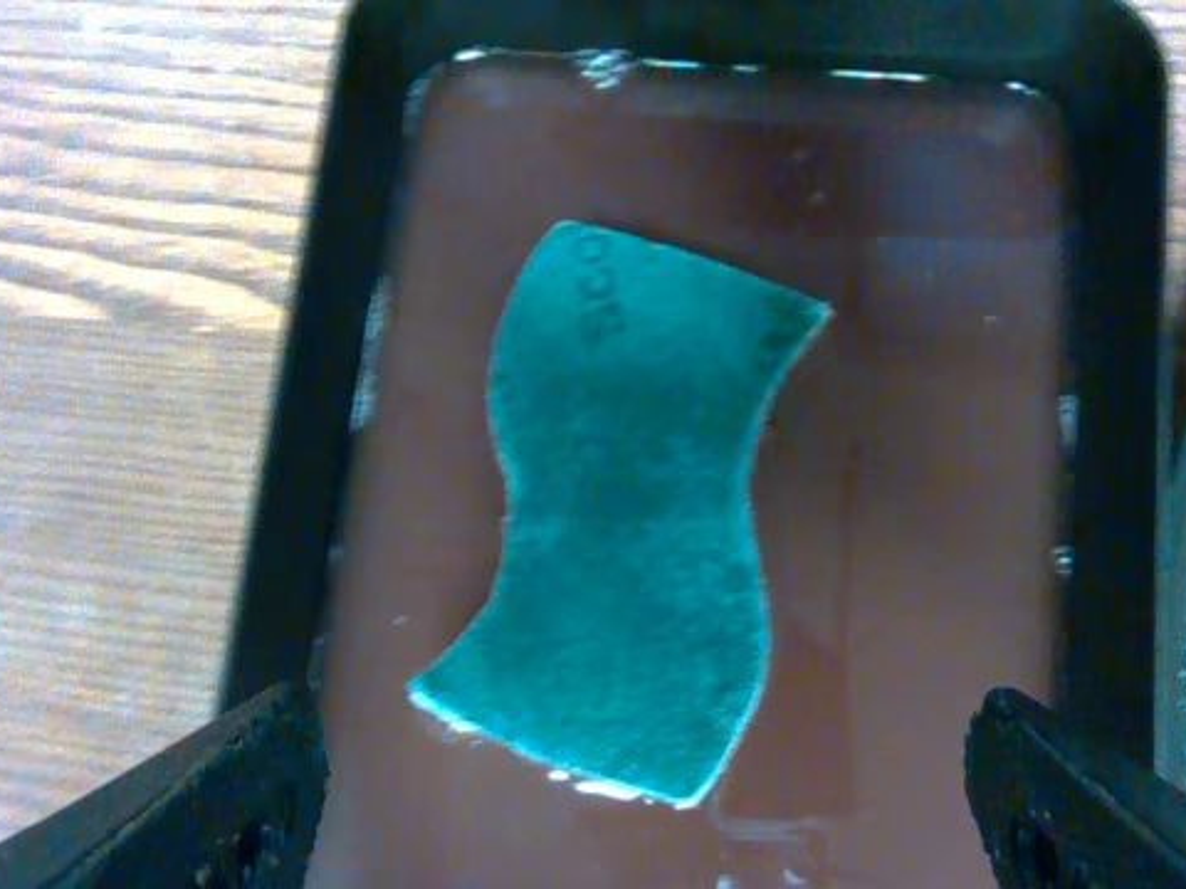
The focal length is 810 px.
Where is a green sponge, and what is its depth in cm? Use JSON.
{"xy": [599, 670], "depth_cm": 17.0}
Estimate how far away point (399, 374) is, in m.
0.204
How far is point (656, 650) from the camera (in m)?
0.171
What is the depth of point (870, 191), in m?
0.206
